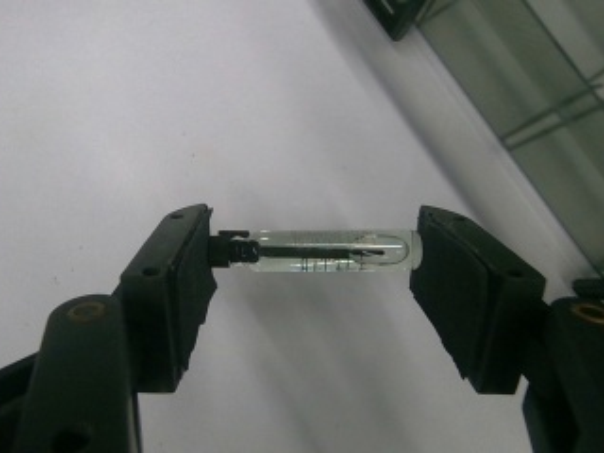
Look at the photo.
closer to camera (point (x=138, y=295) vs point (x=142, y=114)): point (x=138, y=295)
point (x=374, y=53) camera distance (centimetres): 13.3
depth at point (x=136, y=38) (centimetres): 13.0
estimated depth of point (x=342, y=178) (centimetres): 13.1
camera depth of point (x=308, y=285) (centimetres): 12.9
